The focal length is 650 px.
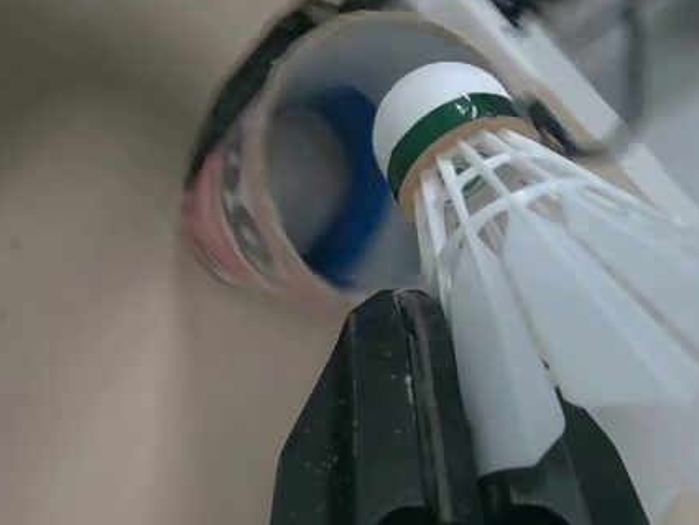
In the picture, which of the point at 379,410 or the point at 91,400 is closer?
the point at 379,410

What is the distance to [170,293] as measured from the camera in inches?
9.47

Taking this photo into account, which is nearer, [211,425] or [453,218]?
[453,218]

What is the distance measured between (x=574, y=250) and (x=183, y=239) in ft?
0.647

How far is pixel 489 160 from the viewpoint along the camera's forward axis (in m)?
0.096

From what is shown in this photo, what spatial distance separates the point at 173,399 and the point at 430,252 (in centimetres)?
16.0

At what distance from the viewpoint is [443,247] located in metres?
0.088

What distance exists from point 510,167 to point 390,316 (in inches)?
1.34

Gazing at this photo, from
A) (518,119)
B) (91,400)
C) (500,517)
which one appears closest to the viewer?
(500,517)

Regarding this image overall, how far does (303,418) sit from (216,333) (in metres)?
0.185

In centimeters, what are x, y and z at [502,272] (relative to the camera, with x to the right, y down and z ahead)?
(1.9, 0.1, 7.9)

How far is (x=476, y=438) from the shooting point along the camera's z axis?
0.064 meters

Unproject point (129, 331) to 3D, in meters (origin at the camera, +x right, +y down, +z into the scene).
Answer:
(-0.075, 0.024, 0.224)

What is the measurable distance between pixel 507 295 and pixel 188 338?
18.1 centimetres

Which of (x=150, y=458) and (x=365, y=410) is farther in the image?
(x=150, y=458)

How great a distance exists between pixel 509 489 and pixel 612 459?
1.1 cm

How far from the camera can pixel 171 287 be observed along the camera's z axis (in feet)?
0.792

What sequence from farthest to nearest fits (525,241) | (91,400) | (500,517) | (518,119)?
(91,400)
(518,119)
(525,241)
(500,517)

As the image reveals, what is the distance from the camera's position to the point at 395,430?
0.062 metres

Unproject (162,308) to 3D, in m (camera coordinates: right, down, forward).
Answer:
(-0.068, 0.016, 0.235)

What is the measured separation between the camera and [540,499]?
5.7 cm

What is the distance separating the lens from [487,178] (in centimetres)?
9.1

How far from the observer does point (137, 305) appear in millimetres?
230
